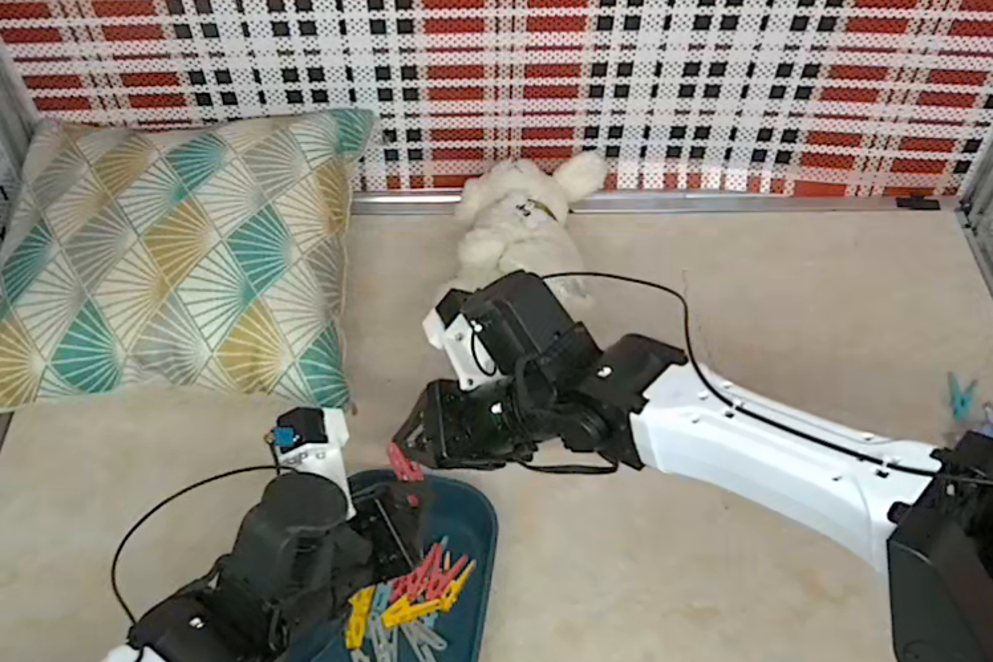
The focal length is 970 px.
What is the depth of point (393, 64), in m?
1.141
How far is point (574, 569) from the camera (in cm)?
93.0
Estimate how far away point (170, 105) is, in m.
1.177
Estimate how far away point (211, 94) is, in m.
1.174
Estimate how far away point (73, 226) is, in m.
0.994
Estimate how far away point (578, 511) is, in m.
0.966
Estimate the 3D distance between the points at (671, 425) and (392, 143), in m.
0.737
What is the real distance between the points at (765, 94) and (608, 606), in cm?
64.3
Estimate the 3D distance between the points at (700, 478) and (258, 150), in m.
0.660
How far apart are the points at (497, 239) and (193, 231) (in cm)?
31.5
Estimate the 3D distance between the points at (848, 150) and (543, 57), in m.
0.417
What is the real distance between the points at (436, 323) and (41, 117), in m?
0.661
